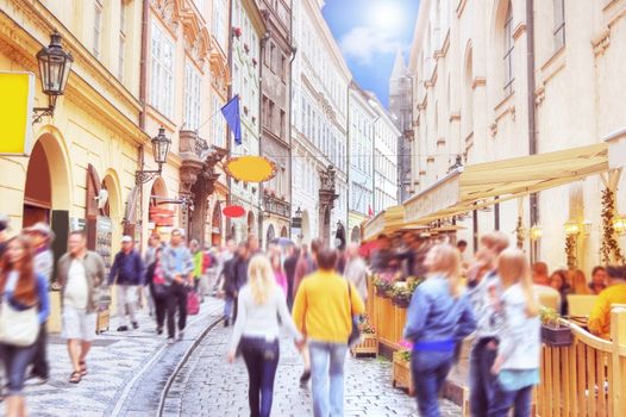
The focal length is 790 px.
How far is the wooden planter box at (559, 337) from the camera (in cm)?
618.6
